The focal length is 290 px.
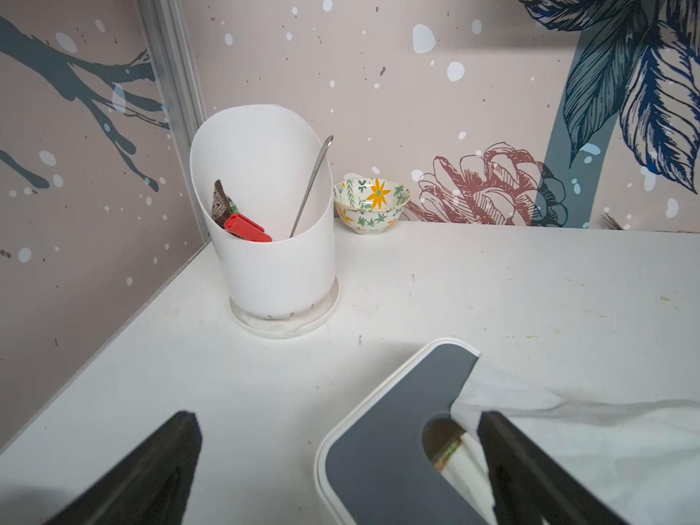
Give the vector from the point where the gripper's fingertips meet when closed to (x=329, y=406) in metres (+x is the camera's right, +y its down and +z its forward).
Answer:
(-0.013, 0.055, 0.133)

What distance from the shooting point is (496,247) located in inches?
16.46

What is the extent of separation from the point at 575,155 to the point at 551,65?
5.20 inches

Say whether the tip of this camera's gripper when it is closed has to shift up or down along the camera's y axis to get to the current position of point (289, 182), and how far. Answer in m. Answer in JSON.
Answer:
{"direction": "up", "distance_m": 0.122}

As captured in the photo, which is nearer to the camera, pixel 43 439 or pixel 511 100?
pixel 43 439

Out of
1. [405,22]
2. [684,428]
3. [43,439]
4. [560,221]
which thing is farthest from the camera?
[560,221]

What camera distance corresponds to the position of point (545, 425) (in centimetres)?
14.3

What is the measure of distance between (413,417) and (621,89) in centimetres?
52.4

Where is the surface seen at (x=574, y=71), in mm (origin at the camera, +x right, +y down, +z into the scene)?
(308, -246, 410)

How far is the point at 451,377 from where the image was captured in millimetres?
179

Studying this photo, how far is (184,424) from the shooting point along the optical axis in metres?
0.088

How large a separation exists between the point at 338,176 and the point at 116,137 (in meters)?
0.305

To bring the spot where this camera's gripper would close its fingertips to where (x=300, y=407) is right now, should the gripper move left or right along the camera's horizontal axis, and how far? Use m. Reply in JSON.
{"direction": "left", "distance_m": 0.035}

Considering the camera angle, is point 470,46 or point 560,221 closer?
point 470,46

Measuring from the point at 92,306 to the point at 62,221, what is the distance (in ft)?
0.308

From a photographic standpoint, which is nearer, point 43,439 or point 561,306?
point 43,439

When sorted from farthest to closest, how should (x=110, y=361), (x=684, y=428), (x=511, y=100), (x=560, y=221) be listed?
(x=560, y=221) > (x=511, y=100) > (x=110, y=361) > (x=684, y=428)

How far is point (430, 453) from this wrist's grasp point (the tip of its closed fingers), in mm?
85

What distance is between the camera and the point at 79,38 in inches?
11.75

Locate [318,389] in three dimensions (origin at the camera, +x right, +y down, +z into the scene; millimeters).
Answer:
(-26, 96, 240)

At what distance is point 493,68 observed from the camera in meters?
0.414

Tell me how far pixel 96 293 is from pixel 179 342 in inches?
5.71

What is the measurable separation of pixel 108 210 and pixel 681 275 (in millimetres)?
686

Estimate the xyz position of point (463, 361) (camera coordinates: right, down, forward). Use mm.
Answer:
(71, 58, 189)

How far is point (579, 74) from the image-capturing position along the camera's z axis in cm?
41.1

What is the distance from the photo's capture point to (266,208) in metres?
0.289

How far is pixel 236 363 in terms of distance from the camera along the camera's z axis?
0.261 m
